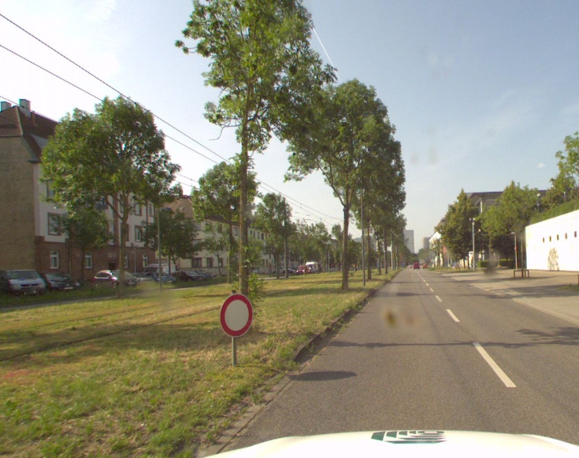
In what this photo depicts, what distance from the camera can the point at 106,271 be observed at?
189ft

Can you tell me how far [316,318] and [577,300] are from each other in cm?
974

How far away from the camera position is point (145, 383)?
18.9ft

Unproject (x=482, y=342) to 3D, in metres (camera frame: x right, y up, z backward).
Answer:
(3.60, -2.09, -7.65)

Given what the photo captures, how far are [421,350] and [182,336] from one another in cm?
466

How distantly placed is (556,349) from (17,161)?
53.1 metres

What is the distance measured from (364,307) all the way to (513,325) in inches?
233

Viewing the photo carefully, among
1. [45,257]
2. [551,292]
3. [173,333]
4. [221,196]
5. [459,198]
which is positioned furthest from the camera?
[459,198]

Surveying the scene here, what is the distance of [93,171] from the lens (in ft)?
84.1

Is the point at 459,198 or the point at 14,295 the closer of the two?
the point at 14,295

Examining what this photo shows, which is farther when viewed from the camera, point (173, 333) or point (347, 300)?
point (347, 300)

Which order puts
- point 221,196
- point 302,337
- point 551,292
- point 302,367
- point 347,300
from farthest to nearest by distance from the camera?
point 221,196
point 551,292
point 347,300
point 302,337
point 302,367

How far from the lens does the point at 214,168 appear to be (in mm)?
37608

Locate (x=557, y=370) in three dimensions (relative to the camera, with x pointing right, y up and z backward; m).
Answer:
(3.62, -1.89, -5.27)

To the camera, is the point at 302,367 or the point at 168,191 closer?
the point at 302,367

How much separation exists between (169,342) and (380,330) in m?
4.18

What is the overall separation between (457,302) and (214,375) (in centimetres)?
1202

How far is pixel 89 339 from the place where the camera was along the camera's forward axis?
10.2 metres

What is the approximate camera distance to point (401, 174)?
2319cm

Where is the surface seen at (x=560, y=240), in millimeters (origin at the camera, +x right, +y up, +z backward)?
(26695, -955, -39165)

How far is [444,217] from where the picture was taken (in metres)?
64.2

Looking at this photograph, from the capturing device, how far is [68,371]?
669cm

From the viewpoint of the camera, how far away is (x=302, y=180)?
21715mm
